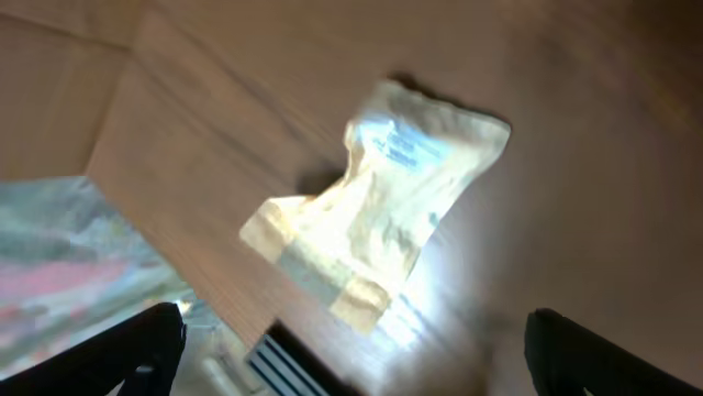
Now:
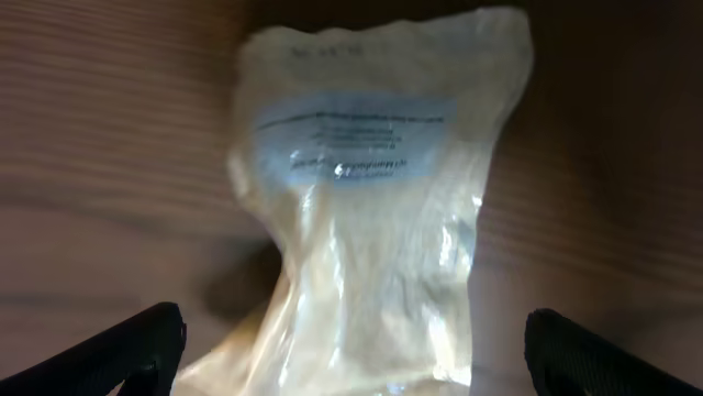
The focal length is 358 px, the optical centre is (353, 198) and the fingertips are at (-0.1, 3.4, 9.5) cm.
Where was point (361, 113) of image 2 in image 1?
[407, 134]
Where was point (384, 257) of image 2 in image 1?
[387, 203]
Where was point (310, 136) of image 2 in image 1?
[383, 132]
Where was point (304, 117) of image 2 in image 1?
[386, 122]
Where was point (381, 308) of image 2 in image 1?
[373, 227]
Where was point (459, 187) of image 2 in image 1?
[440, 195]
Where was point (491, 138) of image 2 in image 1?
[465, 180]
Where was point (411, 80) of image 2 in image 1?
[435, 132]
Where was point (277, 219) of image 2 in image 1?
[352, 155]
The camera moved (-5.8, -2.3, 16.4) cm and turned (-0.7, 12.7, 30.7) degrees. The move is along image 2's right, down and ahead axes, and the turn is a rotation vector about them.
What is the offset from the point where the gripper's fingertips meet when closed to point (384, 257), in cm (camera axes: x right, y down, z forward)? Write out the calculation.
Same point in image 1: (387, 203)
Lens distortion: small
With the camera's turn undone = (387, 203) rotated by (0.7, -12.7, -30.7) degrees = (308, 202)
Disparity in x = 308 - 384 = -76 px
Pixels from centre = 308 - 353 = -45 px
Depth = (focal length * move right - pixels from centre * move ahead) / disparity = (358 * (-5.8) - (-45) * 16.4) / (-76) = (-2076.4 - (-738)) / (-76) = -1338.4 / (-76) = 17.6 cm
Right of the camera = (x - centre x) * depth / focal length = (384 - 353) * 17.6 / 358 = 1.5 cm
Down from the camera = (y - centre y) * depth / focal length = (257 - 198) * 17.6 / 358 = 2.9 cm
Offset = (right, down, depth) - fingertips = (1.5, 2.9, 17.6) - (-0.1, 3.4, 9.5) = (1.6, -0.5, 8.1) cm
Would the fingertips close on that exact spot? no
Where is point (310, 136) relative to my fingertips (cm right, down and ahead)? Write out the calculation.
Same point in image 1: (383, 132)
Lens distortion: small
With the camera's turn undone = (383, 132) rotated by (0.7, -12.7, -30.7) degrees = (267, 141)
Disparity in x = 267 - 310 = -43 px
Pixels from centre = 267 - 353 = -86 px
Depth = (focal length * move right - pixels from centre * move ahead) / disparity = (358 * (-5.8) - (-86) * 16.4) / (-43) = (-2076.4 - (-1410.4)) / (-43) = -666 / (-43) = 15.5 cm
Right of the camera = (x - centre x) * depth / focal length = (310 - 353) * 15.5 / 358 = -1.9 cm
Down from the camera = (y - centre y) * depth / focal length = (136 - 198) * 15.5 / 358 = -2.7 cm
Offset = (right, down, depth) - fingertips = (-1.9, -2.7, 15.5) - (-0.1, 3.4, 9.5) = (-1.8, -6.1, 6.0) cm
Would the fingertips close on that exact spot? no
